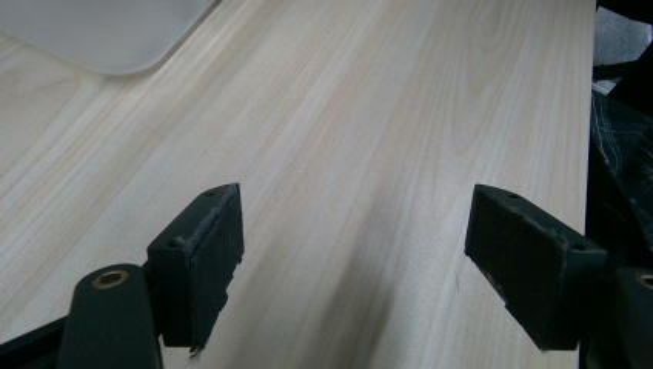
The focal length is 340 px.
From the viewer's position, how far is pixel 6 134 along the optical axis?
0.129 meters

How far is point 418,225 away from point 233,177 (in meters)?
0.081

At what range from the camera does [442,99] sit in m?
0.178

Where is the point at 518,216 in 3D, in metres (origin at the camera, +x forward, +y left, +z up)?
(0.068, -0.039, -0.006)

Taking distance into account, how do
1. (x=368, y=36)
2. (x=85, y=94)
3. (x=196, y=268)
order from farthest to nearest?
(x=368, y=36)
(x=85, y=94)
(x=196, y=268)

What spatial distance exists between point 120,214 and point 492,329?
0.151 m

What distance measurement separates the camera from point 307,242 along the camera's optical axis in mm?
134

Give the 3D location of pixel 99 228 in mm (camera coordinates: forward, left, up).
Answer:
(121, 83, -16)

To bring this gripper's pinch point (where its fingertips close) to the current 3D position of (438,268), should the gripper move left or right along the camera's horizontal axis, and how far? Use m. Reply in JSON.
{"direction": "right", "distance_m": 0.037}

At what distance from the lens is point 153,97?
147mm

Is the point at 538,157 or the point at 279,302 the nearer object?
the point at 279,302

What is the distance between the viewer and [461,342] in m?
0.128

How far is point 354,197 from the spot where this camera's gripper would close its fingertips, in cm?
3.2

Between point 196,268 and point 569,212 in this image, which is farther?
point 569,212

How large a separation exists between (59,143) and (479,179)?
18.3 centimetres

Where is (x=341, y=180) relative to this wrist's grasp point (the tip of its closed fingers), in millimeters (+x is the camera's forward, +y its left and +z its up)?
(34, 3, 9)

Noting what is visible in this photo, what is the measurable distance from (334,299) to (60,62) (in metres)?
0.156

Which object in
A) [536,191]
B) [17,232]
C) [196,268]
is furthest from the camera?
[536,191]

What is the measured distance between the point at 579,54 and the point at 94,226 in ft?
0.939

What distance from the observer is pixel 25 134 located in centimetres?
13.0

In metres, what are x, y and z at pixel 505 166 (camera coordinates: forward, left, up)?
(0.167, -0.090, 0.009)

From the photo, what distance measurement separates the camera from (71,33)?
0.151 meters

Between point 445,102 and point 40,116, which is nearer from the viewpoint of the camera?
point 40,116

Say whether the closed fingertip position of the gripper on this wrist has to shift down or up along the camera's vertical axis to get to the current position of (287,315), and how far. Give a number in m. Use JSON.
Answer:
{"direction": "down", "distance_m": 0.040}

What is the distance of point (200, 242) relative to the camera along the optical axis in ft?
0.229

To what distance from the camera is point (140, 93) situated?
147mm

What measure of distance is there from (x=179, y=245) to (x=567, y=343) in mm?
75
